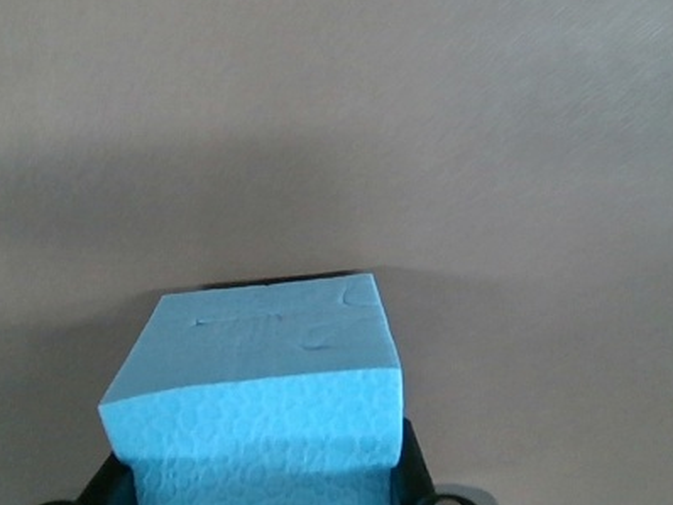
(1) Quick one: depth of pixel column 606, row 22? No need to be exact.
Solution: About 18 cm
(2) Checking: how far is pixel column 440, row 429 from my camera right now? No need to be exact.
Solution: About 20 cm
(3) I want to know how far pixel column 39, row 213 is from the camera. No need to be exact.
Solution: About 19 cm
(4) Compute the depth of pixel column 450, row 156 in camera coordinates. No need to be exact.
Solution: About 19 cm
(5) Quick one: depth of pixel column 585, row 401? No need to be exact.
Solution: About 20 cm
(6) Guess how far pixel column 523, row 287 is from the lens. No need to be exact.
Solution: About 20 cm
